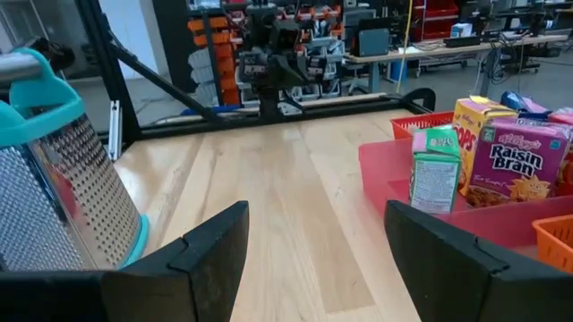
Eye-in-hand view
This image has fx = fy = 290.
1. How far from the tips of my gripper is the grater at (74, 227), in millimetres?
281
